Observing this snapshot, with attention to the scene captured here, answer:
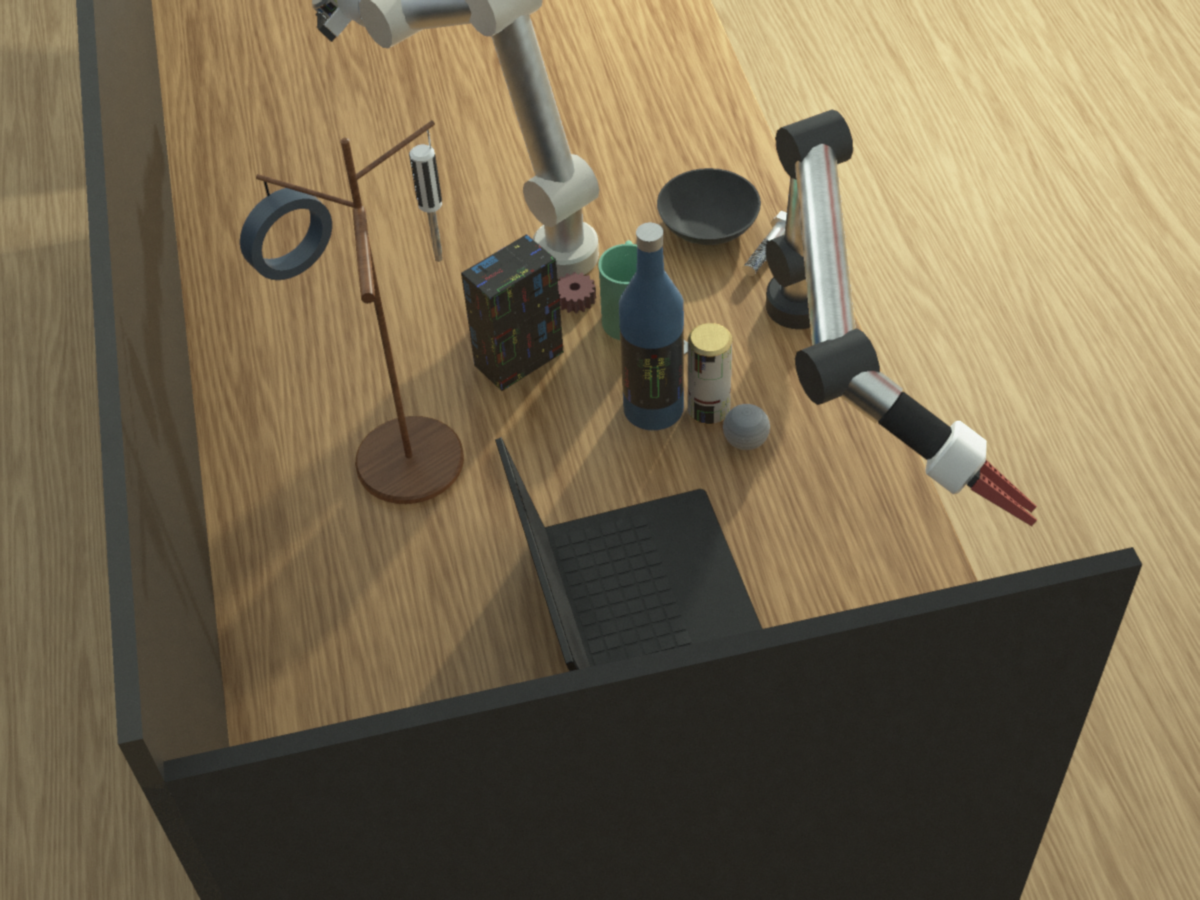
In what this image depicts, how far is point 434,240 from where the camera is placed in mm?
1844

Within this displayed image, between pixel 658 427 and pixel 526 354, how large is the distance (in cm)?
19.4

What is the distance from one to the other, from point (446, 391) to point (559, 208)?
0.28 meters

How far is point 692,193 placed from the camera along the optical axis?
2.33m

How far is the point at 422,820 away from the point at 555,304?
764 mm

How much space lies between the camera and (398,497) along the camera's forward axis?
2.01 m

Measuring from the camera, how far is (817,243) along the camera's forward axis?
6.147 feet

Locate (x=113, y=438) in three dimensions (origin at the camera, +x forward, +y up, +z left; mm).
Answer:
(1538, 11, 447)

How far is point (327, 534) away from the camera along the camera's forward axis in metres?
2.00

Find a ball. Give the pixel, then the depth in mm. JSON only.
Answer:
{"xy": [746, 427], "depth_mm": 2011}

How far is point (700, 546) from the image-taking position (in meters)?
1.95

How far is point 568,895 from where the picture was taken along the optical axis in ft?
5.71

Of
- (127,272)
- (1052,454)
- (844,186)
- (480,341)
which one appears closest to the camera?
(127,272)

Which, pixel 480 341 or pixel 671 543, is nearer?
pixel 671 543

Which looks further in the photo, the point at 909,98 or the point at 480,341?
the point at 909,98

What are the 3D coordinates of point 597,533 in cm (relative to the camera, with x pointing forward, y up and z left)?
(196.6, -9.8, 0.3)

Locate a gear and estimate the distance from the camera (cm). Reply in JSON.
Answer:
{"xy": [576, 292], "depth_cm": 220.4}

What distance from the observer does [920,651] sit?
4.989 ft

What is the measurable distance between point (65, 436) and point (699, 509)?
1576 millimetres
